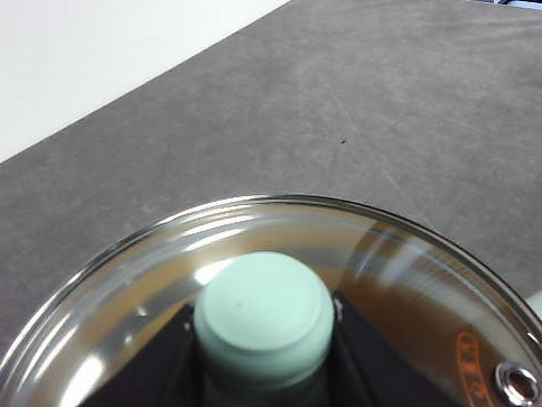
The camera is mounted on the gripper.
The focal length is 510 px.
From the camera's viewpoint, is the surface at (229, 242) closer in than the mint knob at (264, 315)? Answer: No
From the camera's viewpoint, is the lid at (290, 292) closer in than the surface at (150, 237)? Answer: Yes
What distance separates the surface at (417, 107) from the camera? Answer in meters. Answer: Looks like 0.51 m.
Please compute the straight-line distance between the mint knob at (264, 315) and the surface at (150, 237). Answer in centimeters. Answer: Just about 8 cm.
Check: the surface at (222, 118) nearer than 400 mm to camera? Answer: No
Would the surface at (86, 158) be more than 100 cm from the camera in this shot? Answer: No
